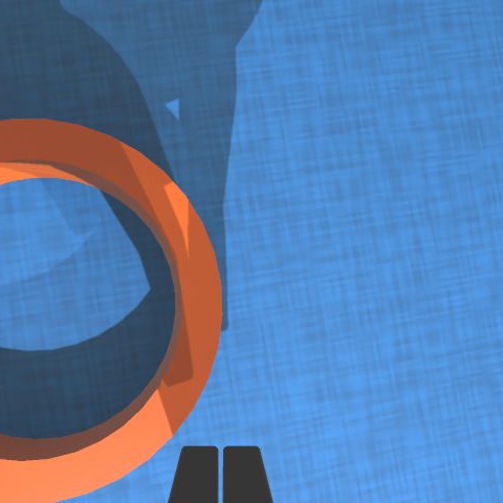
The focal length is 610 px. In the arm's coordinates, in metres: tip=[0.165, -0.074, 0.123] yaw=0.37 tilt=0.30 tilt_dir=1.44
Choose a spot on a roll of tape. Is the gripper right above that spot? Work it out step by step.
Roll of tape: pixel (97, 449)
Going straight down, the gripper lands at: (198, 445)
Gap right in the picture ≈ -0.028 m
Gap up in the picture ≈ 0.005 m
Picture right, in the arm's axes = (cos(yaw), sin(yaw)) = (cos(0.37), sin(0.37)) = (0.932, 0.362)
Picture up, in the arm's axes = (-sin(yaw), cos(yaw)) = (-0.362, 0.932)
Move = gap right × picture right + gap up × picture up = -0.028 × (0.932, 0.362) + 0.005 × (-0.362, 0.932) = (-0.028, -0.005) m
New position = tip + move = (0.165, -0.074) + (-0.028, -0.005) = (0.137, -0.079) m
Length of the move = √((-0.028)² + (-0.005)²) = 0.028 m
Lined up (within 0.02 m)? 0.028 ≥ 0.02, so no
